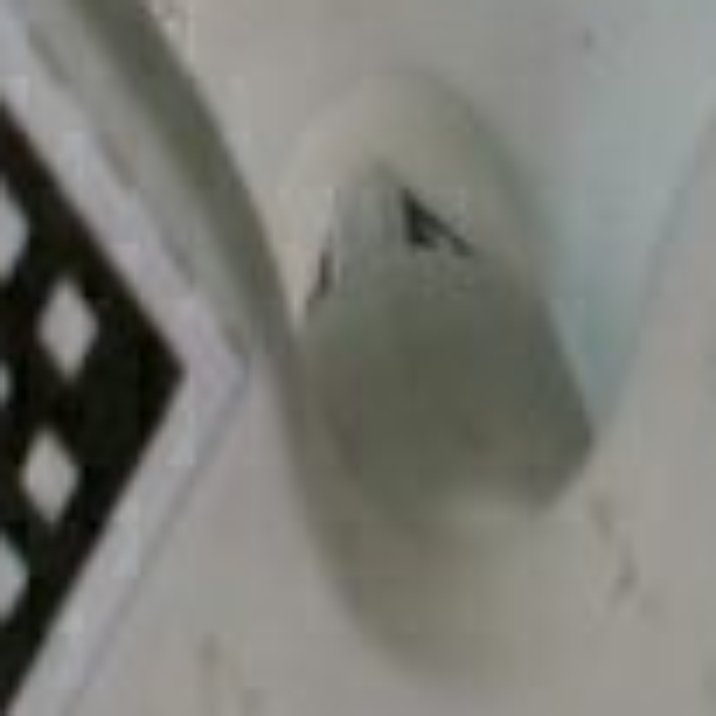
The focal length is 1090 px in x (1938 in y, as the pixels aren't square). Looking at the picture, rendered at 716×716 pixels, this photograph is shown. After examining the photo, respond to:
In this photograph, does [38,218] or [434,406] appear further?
[434,406]

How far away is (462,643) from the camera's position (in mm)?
72

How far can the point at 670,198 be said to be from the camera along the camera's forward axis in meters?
0.177

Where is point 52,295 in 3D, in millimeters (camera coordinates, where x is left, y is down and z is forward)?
(18, -2, 66)

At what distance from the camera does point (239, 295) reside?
0.066 m

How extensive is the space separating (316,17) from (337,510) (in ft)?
0.335

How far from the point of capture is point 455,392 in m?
0.101

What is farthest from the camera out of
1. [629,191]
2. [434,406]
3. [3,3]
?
[629,191]

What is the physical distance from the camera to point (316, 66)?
0.562 ft

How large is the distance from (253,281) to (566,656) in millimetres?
25

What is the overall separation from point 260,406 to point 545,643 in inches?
0.82

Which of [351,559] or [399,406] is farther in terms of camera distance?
[399,406]

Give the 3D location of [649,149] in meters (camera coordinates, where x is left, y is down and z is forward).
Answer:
(-0.047, -0.019, 0.175)

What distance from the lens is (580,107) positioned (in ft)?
0.570

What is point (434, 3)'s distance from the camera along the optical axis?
170 millimetres

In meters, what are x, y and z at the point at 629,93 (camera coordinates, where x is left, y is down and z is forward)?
(-0.043, -0.023, 0.174)

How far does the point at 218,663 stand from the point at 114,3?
2.4 cm

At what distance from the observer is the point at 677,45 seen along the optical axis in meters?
0.173

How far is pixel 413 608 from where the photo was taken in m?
0.074

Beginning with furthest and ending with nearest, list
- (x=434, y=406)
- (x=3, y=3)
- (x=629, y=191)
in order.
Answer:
(x=629, y=191), (x=434, y=406), (x=3, y=3)

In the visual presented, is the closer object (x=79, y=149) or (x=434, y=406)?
(x=79, y=149)

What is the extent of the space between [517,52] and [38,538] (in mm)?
117

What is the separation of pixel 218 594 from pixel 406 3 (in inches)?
4.28
